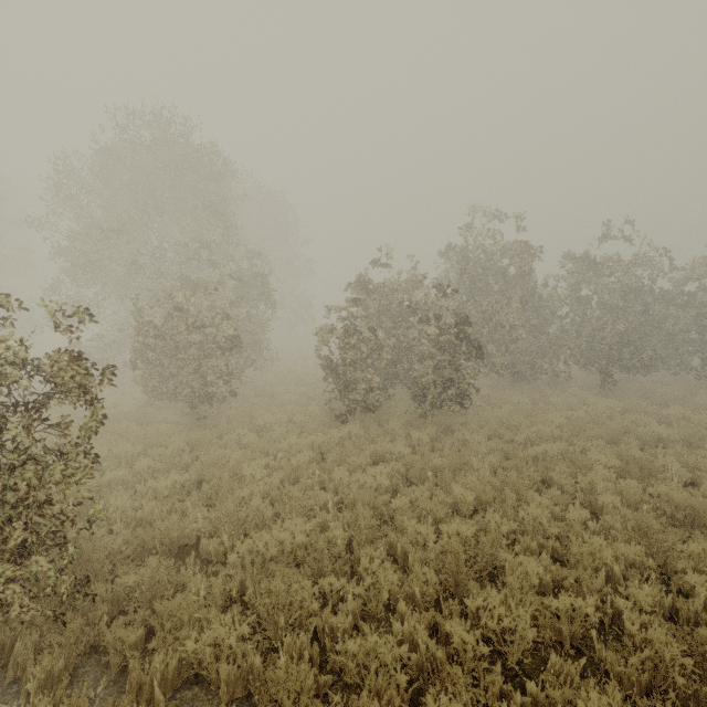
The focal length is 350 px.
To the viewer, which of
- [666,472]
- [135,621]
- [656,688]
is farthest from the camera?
[666,472]

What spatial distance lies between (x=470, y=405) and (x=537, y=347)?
669cm

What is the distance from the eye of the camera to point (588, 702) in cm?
309

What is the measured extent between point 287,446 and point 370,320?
5.91m

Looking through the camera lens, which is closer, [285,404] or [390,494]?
[390,494]

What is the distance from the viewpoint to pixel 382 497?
685cm

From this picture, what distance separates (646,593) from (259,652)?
4851 mm

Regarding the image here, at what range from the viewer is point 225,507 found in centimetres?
580

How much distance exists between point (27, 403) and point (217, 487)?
3.91 meters

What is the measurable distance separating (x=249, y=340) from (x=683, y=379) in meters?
20.8

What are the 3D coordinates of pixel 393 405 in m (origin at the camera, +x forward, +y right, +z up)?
(12.38, 1.41, -1.84)

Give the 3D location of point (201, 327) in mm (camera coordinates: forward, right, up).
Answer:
(9984, -4290, 733)

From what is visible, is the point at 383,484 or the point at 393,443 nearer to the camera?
the point at 383,484

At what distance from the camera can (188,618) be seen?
154 inches

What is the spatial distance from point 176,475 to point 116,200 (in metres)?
14.8

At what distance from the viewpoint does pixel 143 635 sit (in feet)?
13.3

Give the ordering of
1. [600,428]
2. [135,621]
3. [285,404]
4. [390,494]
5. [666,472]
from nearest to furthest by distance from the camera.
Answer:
[135,621] → [390,494] → [666,472] → [600,428] → [285,404]

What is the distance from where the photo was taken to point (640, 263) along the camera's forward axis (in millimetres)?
14758

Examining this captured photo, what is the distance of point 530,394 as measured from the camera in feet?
45.3

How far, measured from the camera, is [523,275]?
14422 mm

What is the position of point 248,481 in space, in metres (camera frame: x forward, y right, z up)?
(6.96, -2.08, -2.51)

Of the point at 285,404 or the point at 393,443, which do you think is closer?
the point at 393,443

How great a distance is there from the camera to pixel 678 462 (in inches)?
299
